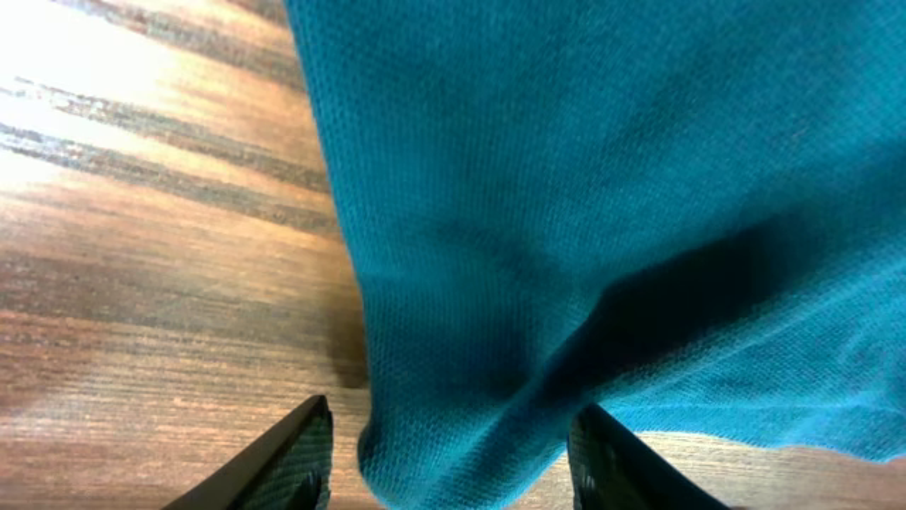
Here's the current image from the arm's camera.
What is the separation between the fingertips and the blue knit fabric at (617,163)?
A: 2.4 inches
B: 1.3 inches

A

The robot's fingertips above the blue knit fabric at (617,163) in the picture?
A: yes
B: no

B

